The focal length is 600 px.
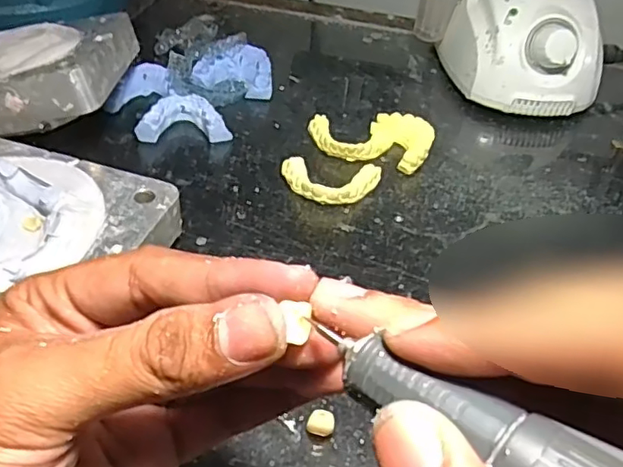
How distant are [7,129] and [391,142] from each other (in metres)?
0.238

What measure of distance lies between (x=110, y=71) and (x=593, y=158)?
0.331 metres

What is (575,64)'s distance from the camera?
0.431 meters

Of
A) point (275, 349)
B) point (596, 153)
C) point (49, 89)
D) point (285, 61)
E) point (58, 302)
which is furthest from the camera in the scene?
point (285, 61)

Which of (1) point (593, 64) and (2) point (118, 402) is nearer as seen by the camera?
(2) point (118, 402)

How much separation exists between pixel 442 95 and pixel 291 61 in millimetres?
126

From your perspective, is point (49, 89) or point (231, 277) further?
point (49, 89)

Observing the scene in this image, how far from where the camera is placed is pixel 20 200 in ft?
0.984

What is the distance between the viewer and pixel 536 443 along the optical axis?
0.337 feet

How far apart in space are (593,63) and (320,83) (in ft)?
0.667

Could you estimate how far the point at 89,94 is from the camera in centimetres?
33.3

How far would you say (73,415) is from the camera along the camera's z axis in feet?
0.453

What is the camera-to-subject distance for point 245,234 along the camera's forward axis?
33.9 cm

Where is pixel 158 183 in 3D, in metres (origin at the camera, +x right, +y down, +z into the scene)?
(-0.079, -0.026, 0.308)

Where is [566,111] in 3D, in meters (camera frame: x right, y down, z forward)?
(0.190, -0.091, 0.443)

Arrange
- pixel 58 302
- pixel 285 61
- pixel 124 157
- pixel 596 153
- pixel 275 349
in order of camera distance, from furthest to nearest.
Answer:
1. pixel 285 61
2. pixel 596 153
3. pixel 124 157
4. pixel 58 302
5. pixel 275 349

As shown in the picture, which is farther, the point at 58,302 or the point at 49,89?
the point at 49,89

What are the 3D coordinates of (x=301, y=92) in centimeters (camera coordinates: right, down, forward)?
(-0.8, -10.9, 46.0)

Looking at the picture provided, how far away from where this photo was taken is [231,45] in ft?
1.513

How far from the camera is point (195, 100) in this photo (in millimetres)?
412

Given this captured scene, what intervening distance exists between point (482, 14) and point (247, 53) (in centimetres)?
18.0

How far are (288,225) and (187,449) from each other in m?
0.180

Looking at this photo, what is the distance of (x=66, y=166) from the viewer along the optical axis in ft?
1.029
